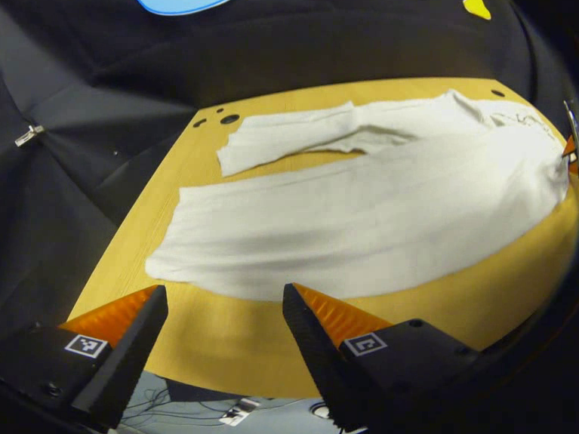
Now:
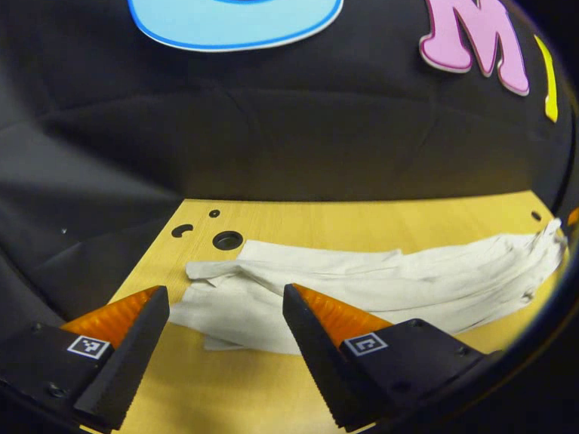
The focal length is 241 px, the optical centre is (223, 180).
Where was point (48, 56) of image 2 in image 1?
[83, 36]
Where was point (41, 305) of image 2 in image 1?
[103, 217]
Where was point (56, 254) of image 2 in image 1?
[112, 173]
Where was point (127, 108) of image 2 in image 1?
[147, 54]
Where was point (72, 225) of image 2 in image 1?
[121, 147]
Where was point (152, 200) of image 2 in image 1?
[176, 114]
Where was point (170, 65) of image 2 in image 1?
[168, 23]
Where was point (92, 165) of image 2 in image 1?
[129, 100]
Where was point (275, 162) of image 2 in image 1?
[249, 67]
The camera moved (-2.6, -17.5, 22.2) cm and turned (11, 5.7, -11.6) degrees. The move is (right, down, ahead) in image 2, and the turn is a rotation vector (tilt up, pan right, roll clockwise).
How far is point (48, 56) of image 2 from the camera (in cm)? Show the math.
Match in image 1: (83, 36)
Lens distortion: too large to triangulate
Depth by eye ≈ 29.9 cm
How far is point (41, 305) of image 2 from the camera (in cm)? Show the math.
Match in image 1: (103, 217)
Lens distortion: too large to triangulate
Depth by eye ≈ 38.3 cm
